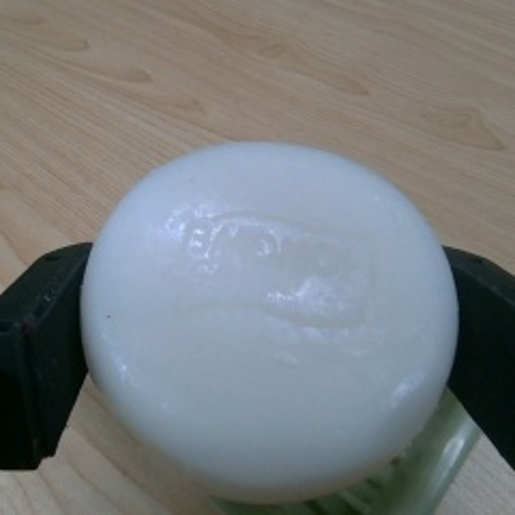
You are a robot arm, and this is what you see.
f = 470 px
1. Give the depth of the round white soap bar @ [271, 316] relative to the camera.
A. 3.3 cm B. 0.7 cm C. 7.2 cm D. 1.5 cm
C
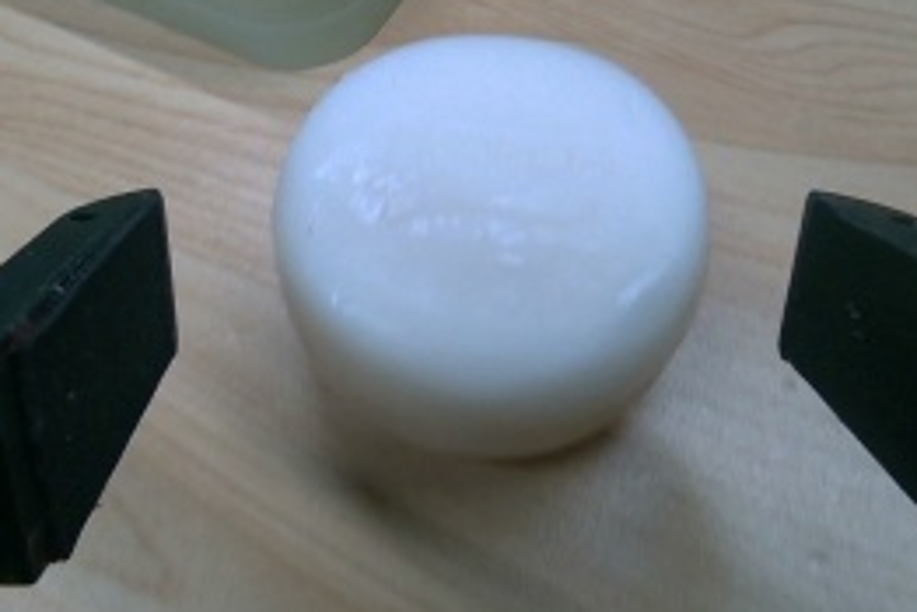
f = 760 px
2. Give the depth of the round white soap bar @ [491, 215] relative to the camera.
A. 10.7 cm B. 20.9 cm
A
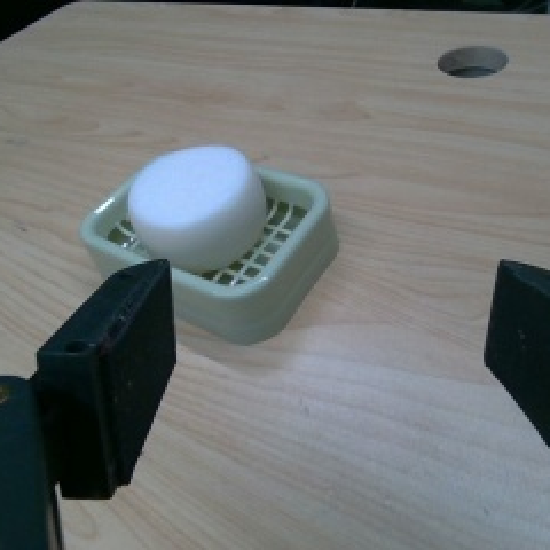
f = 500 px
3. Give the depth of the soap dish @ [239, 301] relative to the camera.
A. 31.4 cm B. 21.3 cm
B
